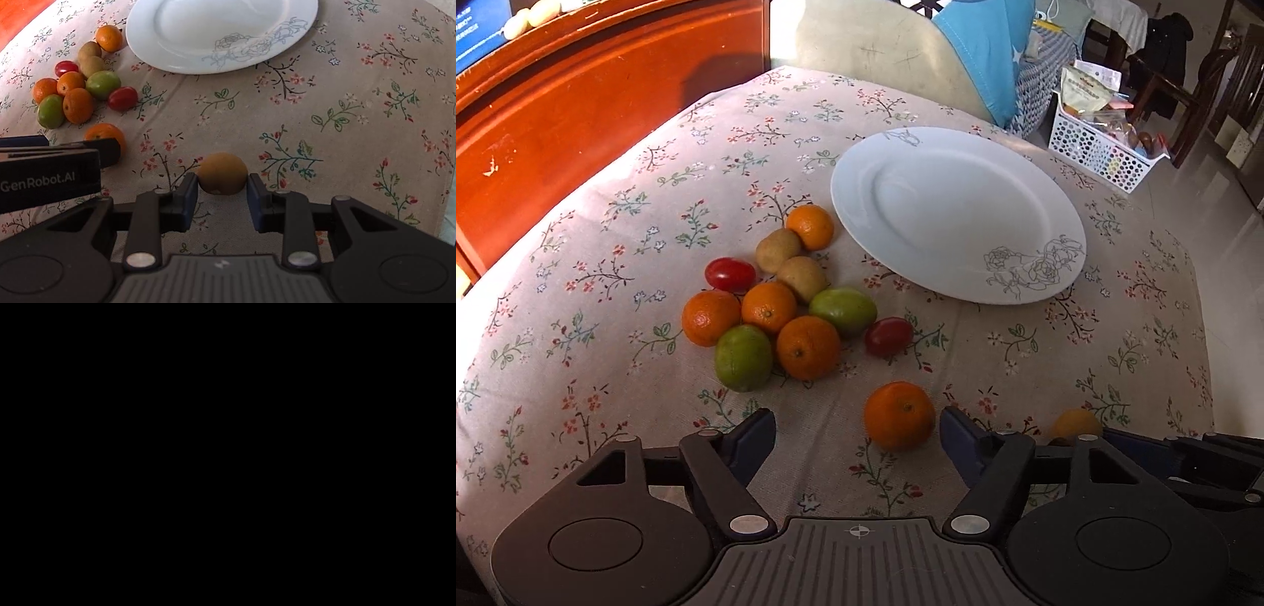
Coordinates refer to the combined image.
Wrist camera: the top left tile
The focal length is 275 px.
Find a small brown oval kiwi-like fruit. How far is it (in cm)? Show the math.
Pixel: (222, 173)
Opposite edges: (222, 152), (222, 195)
Size in pixels = 195 − 152 = 43 px
Actual size ≈ 2.3 cm
Distance from the camera = focal length × actual size / size in pixels = 275 × 2.3 / 43 = 14.7 cm
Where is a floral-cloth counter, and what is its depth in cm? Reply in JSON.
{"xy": [354, 96], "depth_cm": 19.8}
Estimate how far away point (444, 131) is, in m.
0.165
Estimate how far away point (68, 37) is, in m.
0.315
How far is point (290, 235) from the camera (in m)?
0.068
